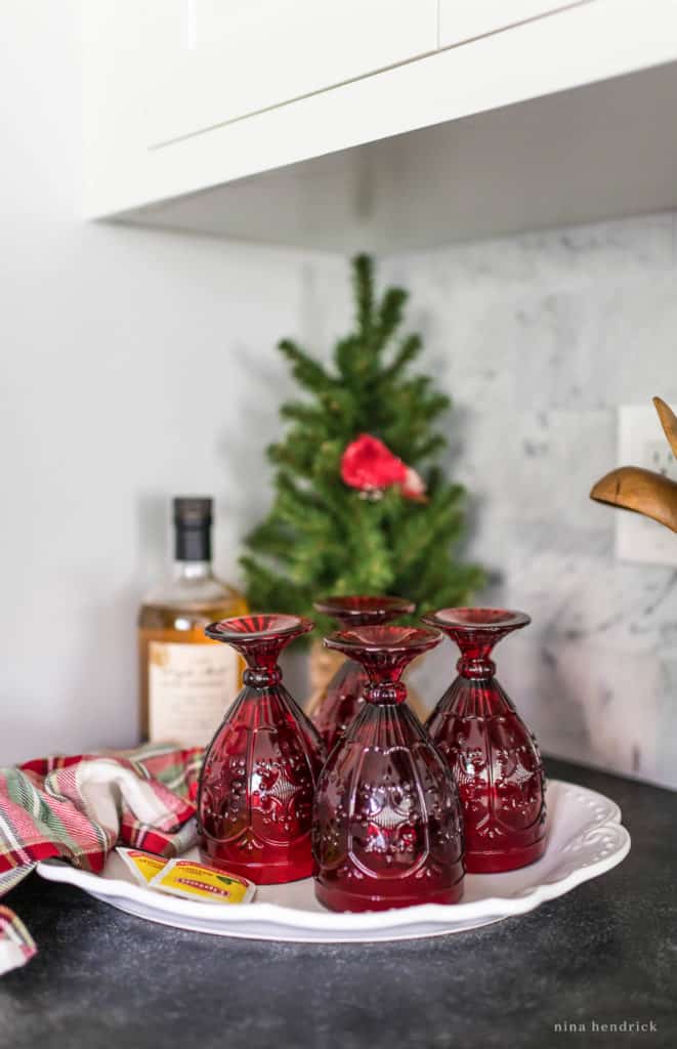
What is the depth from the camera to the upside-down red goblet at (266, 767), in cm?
74.0
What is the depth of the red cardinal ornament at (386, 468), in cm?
103.5
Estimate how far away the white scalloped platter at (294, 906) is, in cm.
67.6
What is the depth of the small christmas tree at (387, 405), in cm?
109.8
